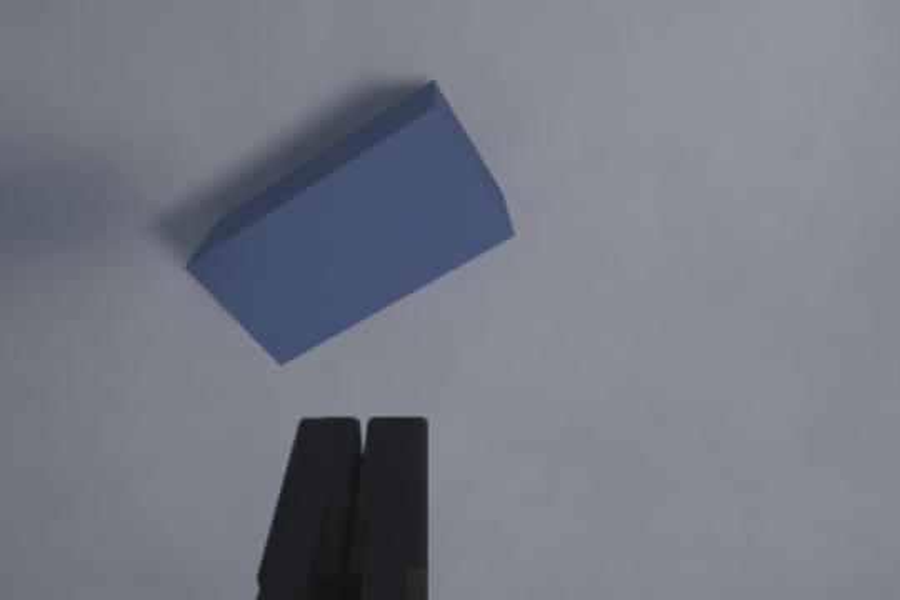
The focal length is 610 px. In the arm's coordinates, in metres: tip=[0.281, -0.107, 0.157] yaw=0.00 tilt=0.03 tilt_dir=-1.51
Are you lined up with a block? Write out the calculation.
Block: pixel (355, 229)
Going straight down, the gripper lands at: (394, 213)
Gap right in the image ≈ -0.011 m
Gap up in the image ≈ -0.005 m
Image right, in the arm's axes = (cos(yaw), sin(yaw)) = (cos(0.00), sin(0.00)) = (1.000, 0.000)
Image up, in the arm's axes = (-sin(yaw), cos(yaw)) = (0.000, 1.000)
Move = gap right × image right + gap up × image up = -0.011 × (1.000, 0.000) + (-0.005) × (0.000, 1.000) = (-0.011, -0.005) m
Goal = tip + move = (0.281, -0.107) + (-0.011, -0.005) = (0.270, -0.112) m
Length of the move = √((-0.011)² + (-0.005)²) = 0.012 m
Lined up (within 0.02 m)? 0.012 < 0.02, so yes
